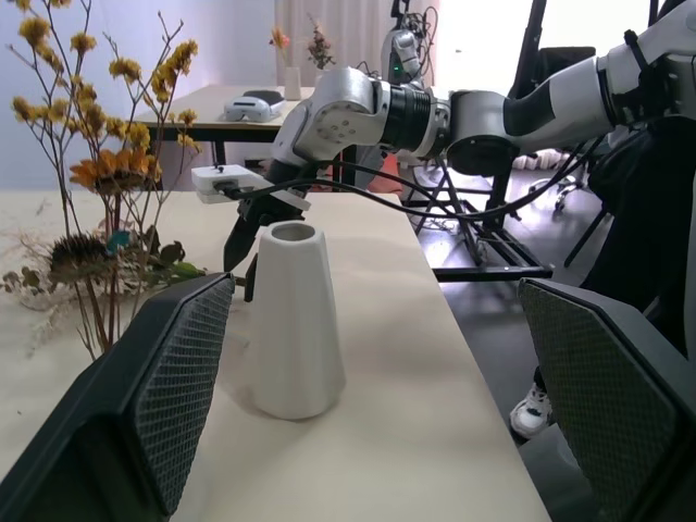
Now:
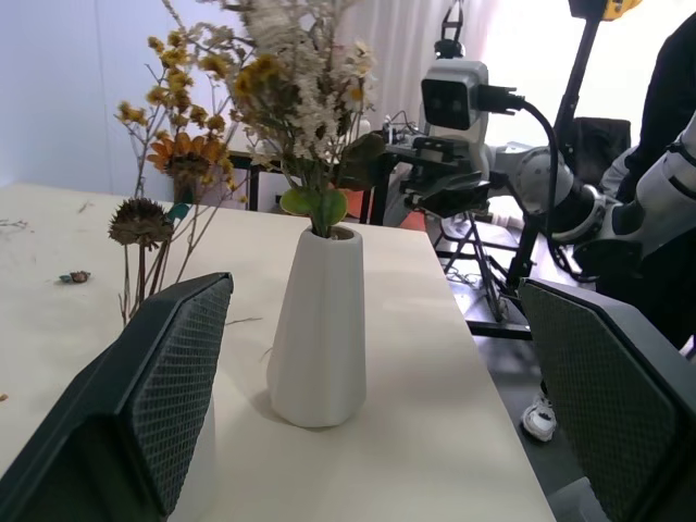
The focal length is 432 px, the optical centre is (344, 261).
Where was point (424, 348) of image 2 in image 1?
[401, 321]
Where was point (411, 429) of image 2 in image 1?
[392, 407]
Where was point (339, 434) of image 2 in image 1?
[323, 422]
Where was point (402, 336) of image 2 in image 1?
[379, 310]
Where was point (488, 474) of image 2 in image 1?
[468, 444]
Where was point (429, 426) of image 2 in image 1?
[409, 402]
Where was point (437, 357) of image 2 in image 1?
[414, 328]
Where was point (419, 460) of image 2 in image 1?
[401, 438]
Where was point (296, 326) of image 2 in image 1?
[267, 327]
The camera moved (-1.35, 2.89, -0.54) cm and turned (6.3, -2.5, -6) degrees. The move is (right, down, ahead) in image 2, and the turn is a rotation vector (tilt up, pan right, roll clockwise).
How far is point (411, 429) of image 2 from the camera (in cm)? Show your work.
Match in image 1: (392, 407)
Lens distortion: small
Without the rotation = (392, 407) rotated by (-6.3, 2.5, 6) degrees = (395, 469)
Parallax in y = 469 - 429 = 40 px
Pixels from centre = 469 - 261 = 208 px
Depth = (focal length · move down - pixels from centre · move ahead) / parallax = (432 · 2.89 - 208 · (-0.54)) / 40 = (1248.48 - (-112.32)) / 40 = 1360.8 / 40 = 34.0 cm
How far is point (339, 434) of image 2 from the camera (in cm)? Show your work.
Match in image 1: (323, 422)
Lens distortion: small
Without the rotation = (323, 422) rotated by (-6.3, 2.5, 6) degrees = (321, 476)
Parallax in y = 476 - 434 = 42 px
Pixels from centre = 476 - 261 = 215 px
Depth = (focal length · move down - pixels from centre · move ahead) / parallax = (432 · 2.89 - 215 · (-0.54)) / 42 = (1248.48 - (-116.1)) / 42 = 1364.58 / 42 = 32.5 cm
